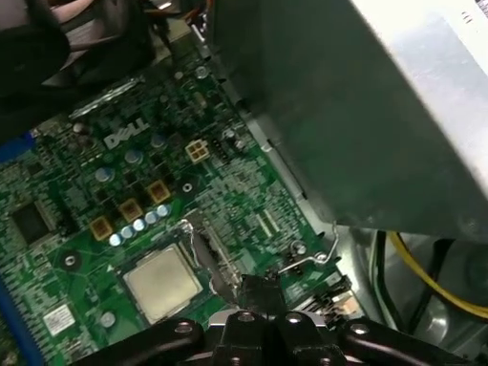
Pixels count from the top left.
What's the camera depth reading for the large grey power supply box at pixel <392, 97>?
10.0cm.
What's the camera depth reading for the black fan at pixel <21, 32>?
11.5cm.
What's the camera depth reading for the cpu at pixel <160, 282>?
20.4cm.
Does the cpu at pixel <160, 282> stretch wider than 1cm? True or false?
True.
